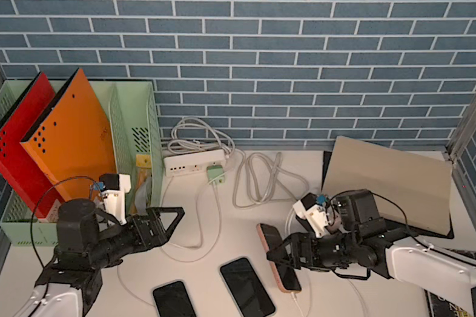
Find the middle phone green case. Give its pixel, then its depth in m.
(238, 274), 0.998 m
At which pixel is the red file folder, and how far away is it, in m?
(5, 146), 0.844 m
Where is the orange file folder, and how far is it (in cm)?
(70, 149), 98.9 cm
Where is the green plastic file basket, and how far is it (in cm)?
(130, 109), 104.0 cm
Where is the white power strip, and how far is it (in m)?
(191, 167), 1.148 m
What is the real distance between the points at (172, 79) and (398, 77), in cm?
55.4
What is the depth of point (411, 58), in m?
1.055
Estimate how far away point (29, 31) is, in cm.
99.4
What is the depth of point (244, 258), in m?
1.008
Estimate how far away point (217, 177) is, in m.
1.130
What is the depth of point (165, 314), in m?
0.921
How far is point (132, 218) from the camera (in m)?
0.744
